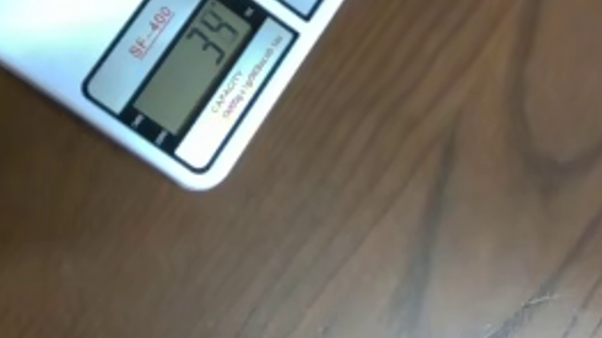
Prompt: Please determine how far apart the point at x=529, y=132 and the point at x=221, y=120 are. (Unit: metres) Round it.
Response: About 0.13 m

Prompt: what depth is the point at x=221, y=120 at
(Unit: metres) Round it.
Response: About 0.28 m

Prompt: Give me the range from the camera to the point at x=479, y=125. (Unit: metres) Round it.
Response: About 0.31 m

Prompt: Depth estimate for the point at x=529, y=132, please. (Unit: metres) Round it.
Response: About 0.32 m

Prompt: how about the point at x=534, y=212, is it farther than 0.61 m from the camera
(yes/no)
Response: No

